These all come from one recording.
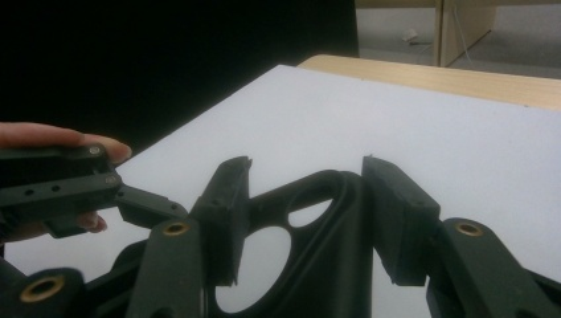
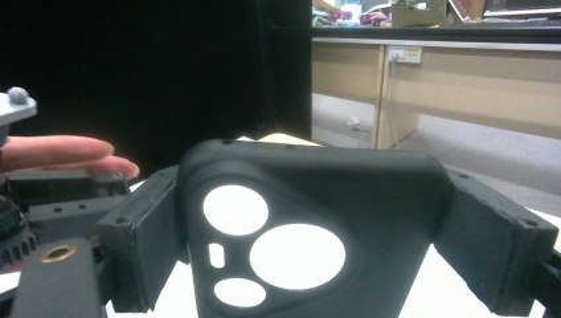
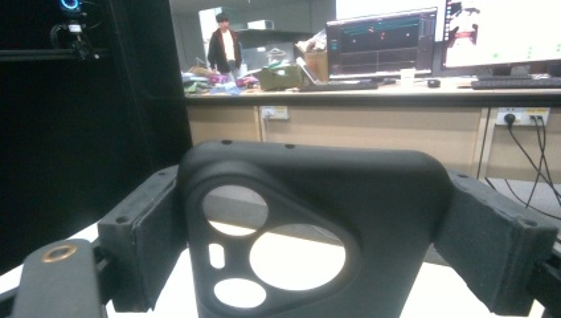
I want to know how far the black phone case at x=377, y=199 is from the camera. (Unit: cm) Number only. 8.1
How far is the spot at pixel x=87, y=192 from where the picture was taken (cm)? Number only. 128.1
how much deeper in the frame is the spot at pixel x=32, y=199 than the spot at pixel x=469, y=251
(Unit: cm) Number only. 97.5
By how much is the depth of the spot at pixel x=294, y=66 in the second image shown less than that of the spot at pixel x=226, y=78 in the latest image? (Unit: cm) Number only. 72.6
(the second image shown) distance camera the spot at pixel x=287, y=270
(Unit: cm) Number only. 8.6
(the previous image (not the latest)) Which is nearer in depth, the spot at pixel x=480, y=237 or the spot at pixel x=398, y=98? spot at pixel x=480, y=237
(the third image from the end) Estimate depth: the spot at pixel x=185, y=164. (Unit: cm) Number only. 38.5
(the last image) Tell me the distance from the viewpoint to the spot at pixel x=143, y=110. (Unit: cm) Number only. 146.5
